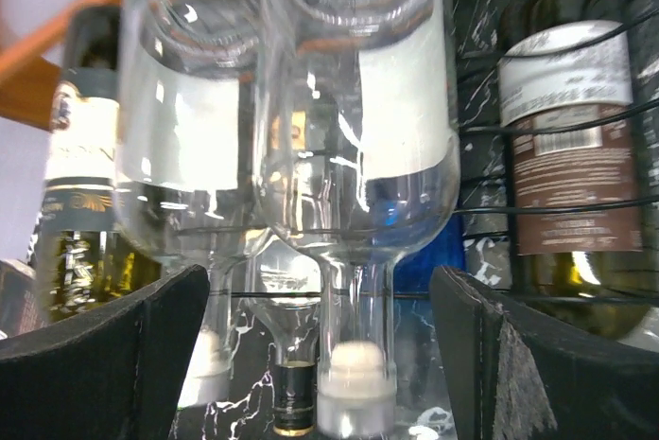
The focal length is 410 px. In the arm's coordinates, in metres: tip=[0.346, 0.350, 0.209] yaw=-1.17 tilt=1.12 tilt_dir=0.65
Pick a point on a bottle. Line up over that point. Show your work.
Bottle: pixel (91, 267)
Spot straight below the gripper: (349, 278)
Gap right in the picture ≈ -0.163 m
Gap up in the picture ≈ 0.012 m
Picture right, in the arm's axes = (cos(yaw), sin(yaw)) = (cos(-1.17), sin(-1.17)) = (0.390, -0.921)
Picture up, in the arm's axes = (-sin(yaw), cos(yaw)) = (0.921, 0.390)
Move = gap right × picture right + gap up × picture up = -0.163 × (0.390, -0.921) + 0.012 × (0.921, 0.390) = (-0.053, 0.155) m
New position = tip + move = (0.346, 0.350) + (-0.053, 0.155) = (0.293, 0.505) m
Length of the move = √((-0.053)² + 0.155²) = 0.164 m
Already lined up (within 0.02 m)? 0.164 ≥ 0.02, so no
